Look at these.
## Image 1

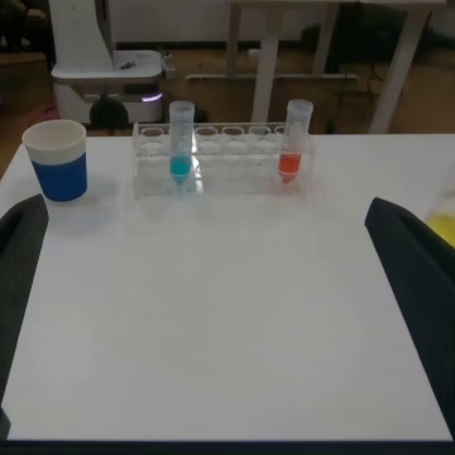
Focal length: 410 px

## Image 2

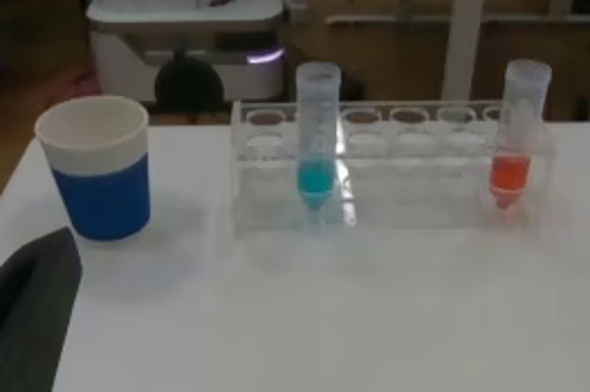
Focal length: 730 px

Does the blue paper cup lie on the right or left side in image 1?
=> left
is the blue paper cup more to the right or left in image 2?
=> left
